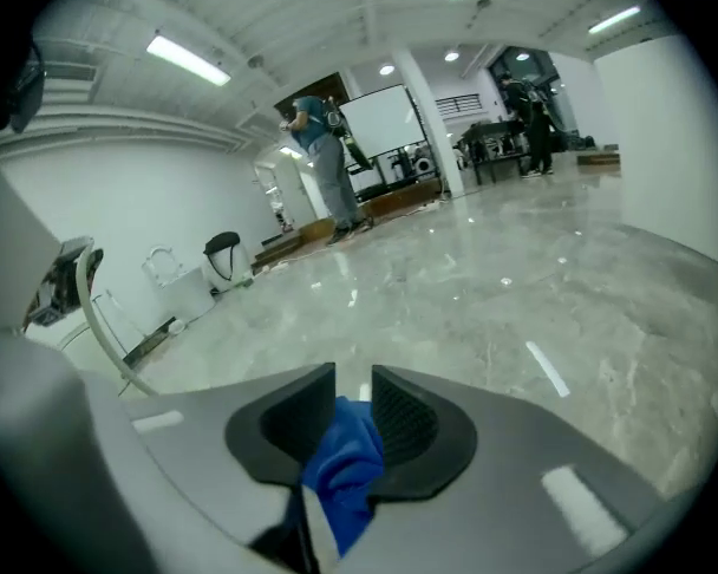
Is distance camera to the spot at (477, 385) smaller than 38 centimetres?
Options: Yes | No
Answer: Yes
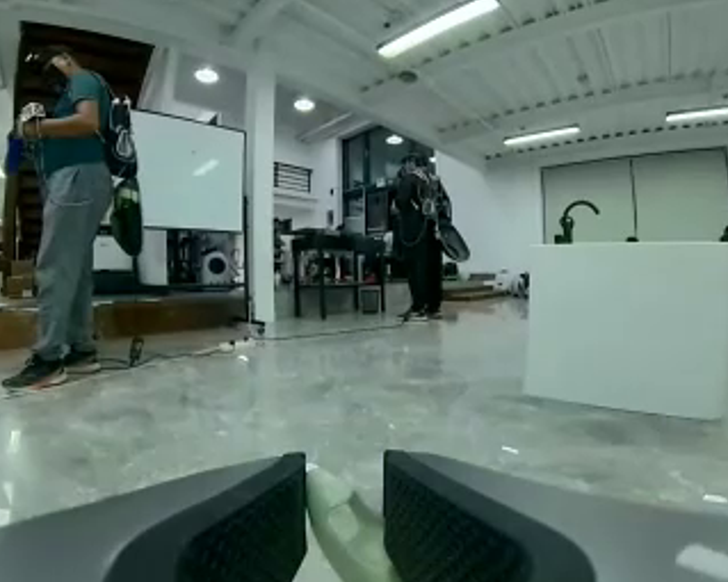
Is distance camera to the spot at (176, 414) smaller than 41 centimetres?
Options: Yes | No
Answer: No
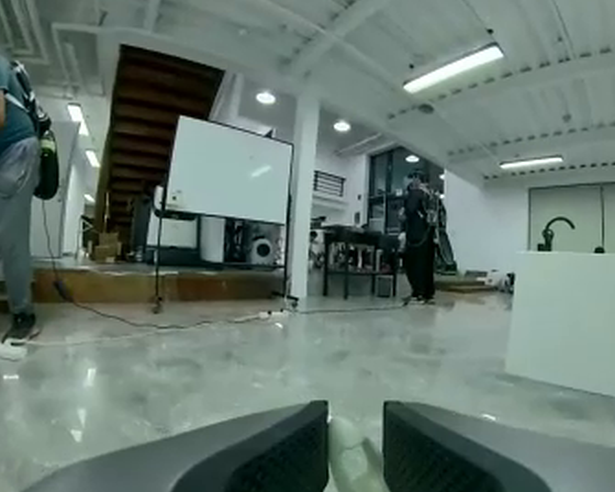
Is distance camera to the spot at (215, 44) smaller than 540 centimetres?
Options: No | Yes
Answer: Yes
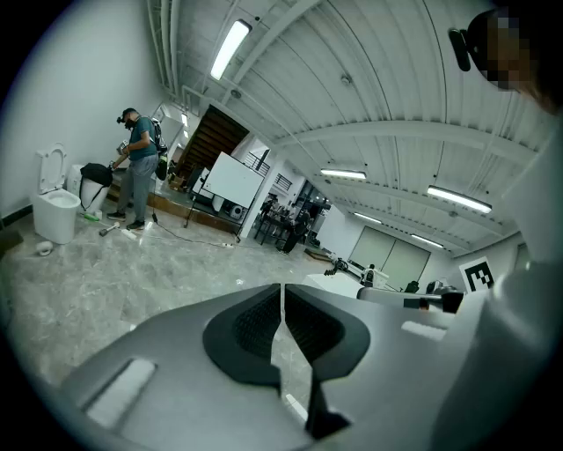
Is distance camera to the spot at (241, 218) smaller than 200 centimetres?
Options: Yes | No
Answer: No
